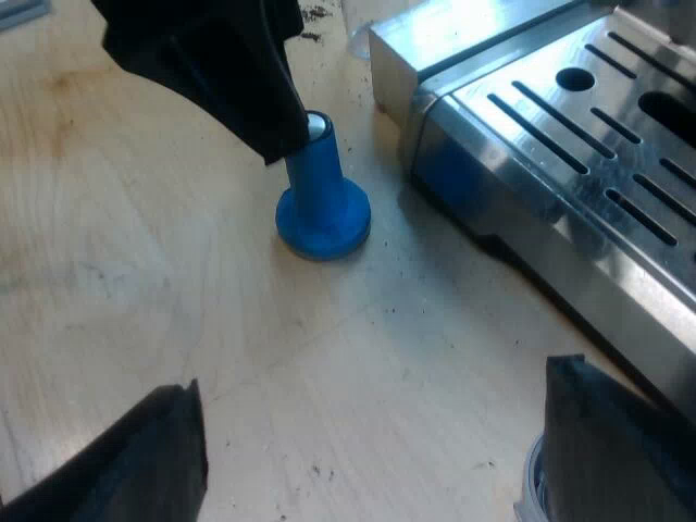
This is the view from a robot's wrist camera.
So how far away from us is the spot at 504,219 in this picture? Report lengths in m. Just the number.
0.301
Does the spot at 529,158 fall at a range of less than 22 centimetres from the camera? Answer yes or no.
No
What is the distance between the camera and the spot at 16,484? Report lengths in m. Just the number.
0.281
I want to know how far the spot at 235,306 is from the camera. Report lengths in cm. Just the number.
32.7
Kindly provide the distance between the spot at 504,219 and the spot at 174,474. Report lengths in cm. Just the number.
22.8
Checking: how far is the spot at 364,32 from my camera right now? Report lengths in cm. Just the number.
45.1
